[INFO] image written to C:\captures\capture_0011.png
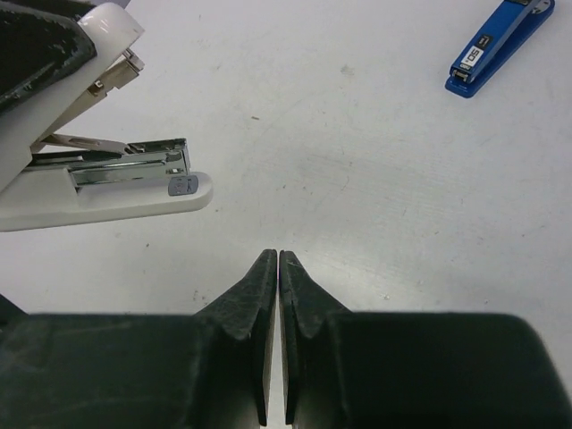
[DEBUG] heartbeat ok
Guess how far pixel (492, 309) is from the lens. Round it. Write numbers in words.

Twenty-nine centimetres.

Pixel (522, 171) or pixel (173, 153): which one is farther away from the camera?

Pixel (522, 171).

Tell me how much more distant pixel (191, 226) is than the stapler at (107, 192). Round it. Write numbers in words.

Twenty-five centimetres.

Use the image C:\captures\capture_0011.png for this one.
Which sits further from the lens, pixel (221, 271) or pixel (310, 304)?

Pixel (221, 271).

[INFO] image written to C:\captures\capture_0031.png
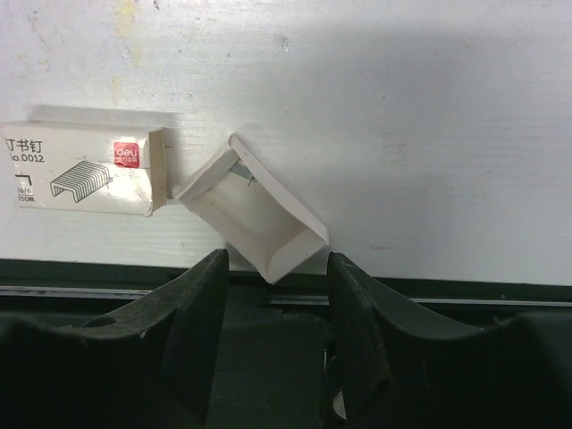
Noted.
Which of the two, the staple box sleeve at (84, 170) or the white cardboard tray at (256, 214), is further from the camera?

The white cardboard tray.

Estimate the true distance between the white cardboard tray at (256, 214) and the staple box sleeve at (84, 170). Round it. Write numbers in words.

Six centimetres.

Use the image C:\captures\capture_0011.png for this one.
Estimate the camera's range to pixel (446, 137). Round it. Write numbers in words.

Thirty-six centimetres.

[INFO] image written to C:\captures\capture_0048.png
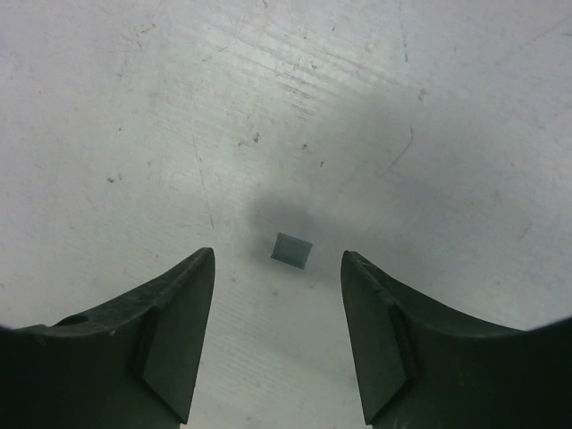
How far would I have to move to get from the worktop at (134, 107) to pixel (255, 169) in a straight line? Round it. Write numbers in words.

Seven centimetres.

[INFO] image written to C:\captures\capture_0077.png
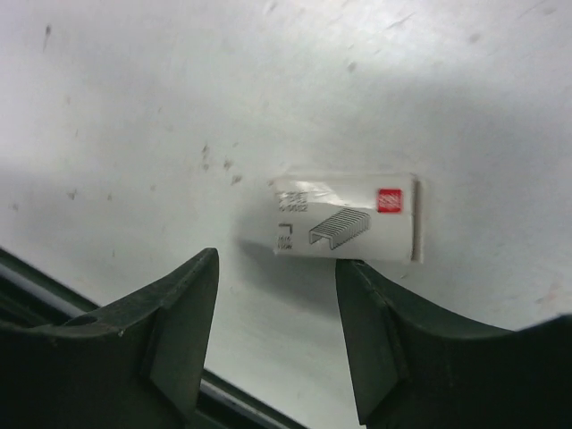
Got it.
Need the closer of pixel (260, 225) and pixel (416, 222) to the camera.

Pixel (416, 222).

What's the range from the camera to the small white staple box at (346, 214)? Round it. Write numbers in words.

Thirteen centimetres.

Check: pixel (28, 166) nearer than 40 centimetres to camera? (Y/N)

Y.

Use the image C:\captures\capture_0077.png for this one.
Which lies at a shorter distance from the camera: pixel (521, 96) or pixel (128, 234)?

Pixel (521, 96).

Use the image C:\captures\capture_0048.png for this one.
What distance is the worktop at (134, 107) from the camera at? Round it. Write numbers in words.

Eighteen centimetres.

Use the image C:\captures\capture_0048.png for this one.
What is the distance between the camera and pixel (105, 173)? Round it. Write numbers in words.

Nineteen centimetres.

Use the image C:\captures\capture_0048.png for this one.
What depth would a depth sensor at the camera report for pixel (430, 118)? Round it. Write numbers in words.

Sixteen centimetres.

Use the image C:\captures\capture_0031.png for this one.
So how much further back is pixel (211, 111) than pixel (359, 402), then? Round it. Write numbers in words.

Four centimetres.

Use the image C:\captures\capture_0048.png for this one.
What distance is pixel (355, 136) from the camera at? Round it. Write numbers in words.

Sixteen centimetres.

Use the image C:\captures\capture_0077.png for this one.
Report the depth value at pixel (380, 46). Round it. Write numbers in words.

Twelve centimetres.

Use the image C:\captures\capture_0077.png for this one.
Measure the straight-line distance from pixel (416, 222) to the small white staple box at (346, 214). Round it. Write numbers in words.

Three centimetres.

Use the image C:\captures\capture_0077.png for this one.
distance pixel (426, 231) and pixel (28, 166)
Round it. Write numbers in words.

Twenty-one centimetres.

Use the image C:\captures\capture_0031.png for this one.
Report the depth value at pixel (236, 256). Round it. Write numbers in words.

Sixteen centimetres.

